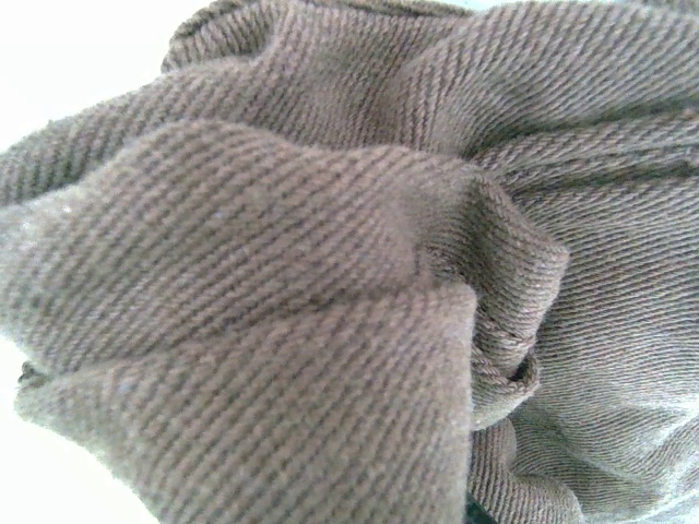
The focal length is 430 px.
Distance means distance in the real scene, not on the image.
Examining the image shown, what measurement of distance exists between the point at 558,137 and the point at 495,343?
33 millimetres

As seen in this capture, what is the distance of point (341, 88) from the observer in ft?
0.21

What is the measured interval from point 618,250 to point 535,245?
2.0cm

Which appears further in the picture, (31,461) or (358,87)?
(31,461)

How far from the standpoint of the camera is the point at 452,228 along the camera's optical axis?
0.06m

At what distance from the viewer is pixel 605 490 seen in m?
0.10

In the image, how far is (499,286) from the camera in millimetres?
66

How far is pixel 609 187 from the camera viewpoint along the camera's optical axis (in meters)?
0.07

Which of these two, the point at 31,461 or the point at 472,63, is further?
the point at 31,461

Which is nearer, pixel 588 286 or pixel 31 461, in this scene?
pixel 588 286

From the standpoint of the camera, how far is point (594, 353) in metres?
0.08

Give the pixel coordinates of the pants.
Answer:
(328,251)

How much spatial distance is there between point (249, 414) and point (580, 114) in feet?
0.20

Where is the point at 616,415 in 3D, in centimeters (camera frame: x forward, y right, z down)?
(8.4, 5.3, 3.0)

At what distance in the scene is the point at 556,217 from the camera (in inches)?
2.69

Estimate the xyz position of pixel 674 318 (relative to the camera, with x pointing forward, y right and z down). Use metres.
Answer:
(0.072, 0.056, 0.009)

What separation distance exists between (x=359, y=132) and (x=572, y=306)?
0.157 ft

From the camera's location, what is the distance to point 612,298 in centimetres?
7.3
